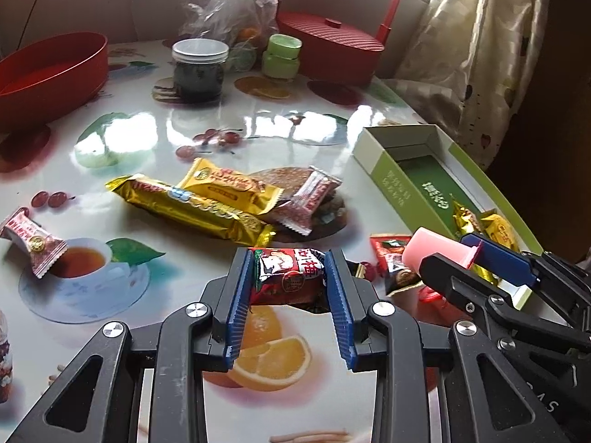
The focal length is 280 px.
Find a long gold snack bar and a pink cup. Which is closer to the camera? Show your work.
Long gold snack bar: pixel (167, 201), depth ≈ 19.1 cm
Pink cup: pixel (426, 242), depth ≈ 14.5 cm
Comparison: 14.5 < 19.1
Answer: pink cup
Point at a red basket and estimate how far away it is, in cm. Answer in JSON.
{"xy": [337, 53], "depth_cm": 41.0}
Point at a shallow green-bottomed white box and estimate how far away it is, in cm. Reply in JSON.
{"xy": [415, 164], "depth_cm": 32.5}
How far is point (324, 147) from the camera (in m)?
0.309
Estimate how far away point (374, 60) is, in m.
0.453
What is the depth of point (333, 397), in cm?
13.7
